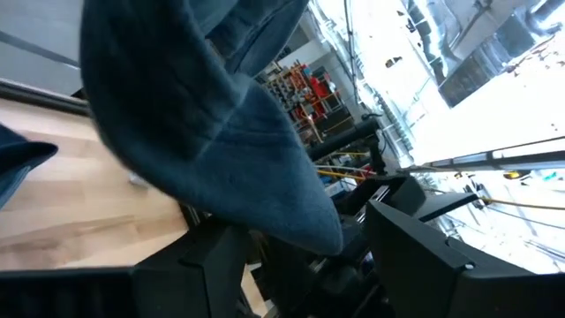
From the camera, how far is point (353, 35), in cm? A rough figure will do. Format: JSON
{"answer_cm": 442}
From where this photo was taken, how far away is point (136, 53), in cm? A rough figure will do. Format: JSON
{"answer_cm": 8}
How far does point (199, 51) sit from point (353, 35), in cm? A rough figure will do. Format: JSON
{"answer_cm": 486}
What's the z-distance of point (41, 119) from the camera, in cm? A rough figure will do. Format: JSON
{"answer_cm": 47}
If I'm looking through this camera, how far away is point (199, 51), in cm? A rough figure will do. Format: JSON
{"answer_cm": 8}
Tell me how far into the scene point (467, 106) sits, measured from the camera. Report lengths in cm. A rough figure will do. Format: JSON
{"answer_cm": 307}
Say how far point (41, 119) is from point (150, 22). Report lengths in cm. A rough figure will do. Format: JSON
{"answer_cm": 54}
